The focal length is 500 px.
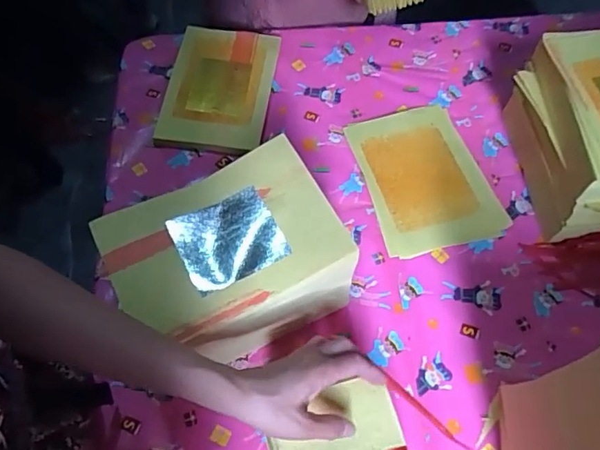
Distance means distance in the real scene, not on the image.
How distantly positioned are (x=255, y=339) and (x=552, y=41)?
527mm

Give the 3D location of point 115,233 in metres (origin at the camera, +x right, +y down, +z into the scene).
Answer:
(-0.186, 0.009, 0.502)

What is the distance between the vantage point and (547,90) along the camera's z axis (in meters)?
0.649

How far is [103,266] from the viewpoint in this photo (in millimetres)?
489

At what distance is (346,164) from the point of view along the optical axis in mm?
746

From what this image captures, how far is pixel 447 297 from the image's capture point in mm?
659

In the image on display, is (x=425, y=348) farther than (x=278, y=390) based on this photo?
Yes

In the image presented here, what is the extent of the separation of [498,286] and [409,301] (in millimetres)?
121

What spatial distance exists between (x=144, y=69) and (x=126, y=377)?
1.884 feet

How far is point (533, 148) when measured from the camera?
2.307 ft

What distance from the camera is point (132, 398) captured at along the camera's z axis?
0.593 m

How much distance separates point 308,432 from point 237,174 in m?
0.264

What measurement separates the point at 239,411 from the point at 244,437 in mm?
198

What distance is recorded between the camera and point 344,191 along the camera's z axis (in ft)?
2.375

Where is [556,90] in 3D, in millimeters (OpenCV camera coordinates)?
(321, -169, 631)

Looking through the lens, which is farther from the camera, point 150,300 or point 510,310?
point 510,310

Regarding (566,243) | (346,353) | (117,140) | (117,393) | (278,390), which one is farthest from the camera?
(117,140)

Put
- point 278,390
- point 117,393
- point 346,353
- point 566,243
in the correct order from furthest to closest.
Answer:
point 566,243 > point 117,393 > point 346,353 > point 278,390

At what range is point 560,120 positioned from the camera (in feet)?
2.085

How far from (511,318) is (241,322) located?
362mm

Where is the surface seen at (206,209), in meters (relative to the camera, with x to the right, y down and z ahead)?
(-0.099, -0.016, 0.525)

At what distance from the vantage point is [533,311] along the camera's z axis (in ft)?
2.125
